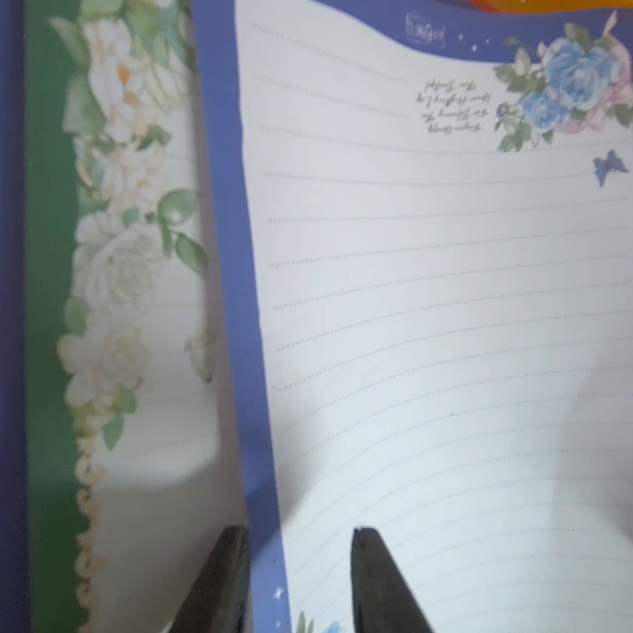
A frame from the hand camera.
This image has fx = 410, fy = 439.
[INFO] hand lateral shift for the green-bordered sheet at (49, 257): left by 4.2 cm
